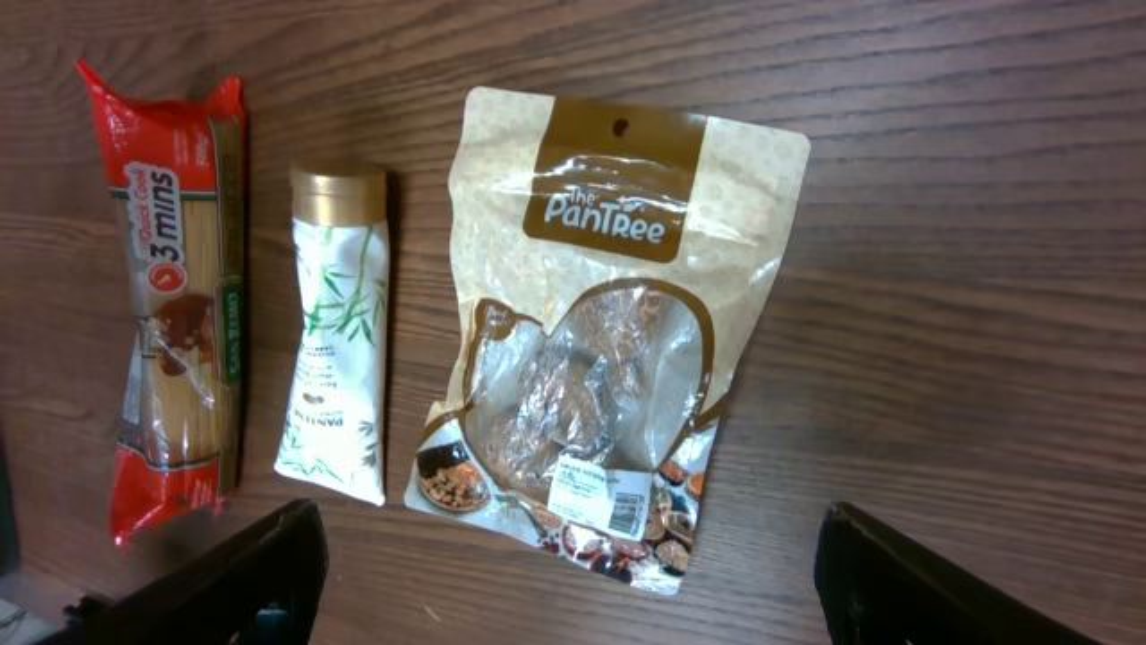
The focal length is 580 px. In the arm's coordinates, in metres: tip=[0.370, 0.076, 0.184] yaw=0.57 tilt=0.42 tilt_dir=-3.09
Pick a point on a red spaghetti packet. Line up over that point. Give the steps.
Red spaghetti packet: at (172, 144)
Going straight down, the gripper lands at: (716, 314)
Offset right in the image ≈ -0.300 m
Offset up in the image ≈ 0.079 m
Image right, in the arm's axes = (cos(yaw), sin(yaw)) = (cos(0.57), sin(0.57)) = (0.842, 0.540)
Image up, in the arm's axes = (-sin(yaw), cos(yaw)) = (-0.540, 0.842)
Move = offset right * image right + offset up * image up = -0.300 * (0.842, 0.540) + 0.079 * (-0.540, 0.842) = (-0.295, -0.095) m
New position = tip + move = (0.370, 0.076) + (-0.295, -0.095) = (0.075, -0.019) m
Length of the move = sqrt((-0.295)^2 + (-0.095)^2) = 0.310 m
Lined up before moving (within 0.02 m)? 0.310 >= 0.02, so no
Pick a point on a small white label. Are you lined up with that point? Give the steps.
Small white label: at (598, 498)
Going straight down, the gripper lands at: (716, 314)
Offset right in the image ≈ -0.049 m
Offset up in the image ≈ -0.093 m
Image right, in the arm's axes = (cos(yaw), sin(yaw)) = (cos(0.57), sin(0.57)) = (0.842, 0.540)
Image up, in the arm's axes = (-sin(yaw), cos(yaw)) = (-0.540, 0.842)
Move = offset right * image right + offset up * image up = -0.049 * (0.842, 0.540) + (-0.093) * (-0.540, 0.842) = (0.009, -0.105) m
New position = tip + move = (0.370, 0.076) + (0.009, -0.105) = (0.379, -0.029) m
Length of the move = sqrt(0.009^2 + (-0.105)^2) = 0.105 m
Lined up (within 0.02 m)? 0.105 >= 0.02, so no
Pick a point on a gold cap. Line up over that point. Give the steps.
Gold cap: at (341, 185)
Going straight down, the gripper lands at: (716, 314)
Offset right in the image ≈ -0.182 m
Offset up in the image ≈ 0.056 m
Image right, in the arm's axes = (cos(yaw), sin(yaw)) = (cos(0.57), sin(0.57)) = (0.842, 0.540)
Image up, in the arm's axes = (-sin(yaw), cos(yaw)) = (-0.540, 0.842)
Move = offset right * image right + offset up * image up = -0.182 * (0.842, 0.540) + 0.056 * (-0.540, 0.842) = (-0.183, -0.051) m
New position = tip + move = (0.370, 0.076) + (-0.183, -0.051) = (0.187, 0.025) m
Length of the move = sqrt((-0.183)^2 + (-0.051)^2) = 0.190 m
Lined up before moving (within 0.02 m)? 0.190 >= 0.02, so no
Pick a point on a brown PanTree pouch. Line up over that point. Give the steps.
Brown PanTree pouch: at (627, 203)
Going straight down, the gripper lands at: (716, 314)
Offset right in the image ≈ -0.040 m
Offset up in the image ≈ 0.048 m
Image right, in the arm's axes = (cos(yaw), sin(yaw)) = (cos(0.57), sin(0.57)) = (0.842, 0.540)
Image up, in the arm's axes = (-sin(yaw), cos(yaw)) = (-0.540, 0.842)
Move = offset right * image right + offset up * image up = -0.040 * (0.842, 0.540) + 0.048 * (-0.540, 0.842) = (-0.060, 0.019) m
New position = tip + move = (0.370, 0.076) + (-0.060, 0.019) = (0.310, 0.095) m
Length of the move = sqrt((-0.060)^2 + 0.019^2) = 0.063 m
Lined up before moving (within 0.02 m)? 0.063 >= 0.02, so no
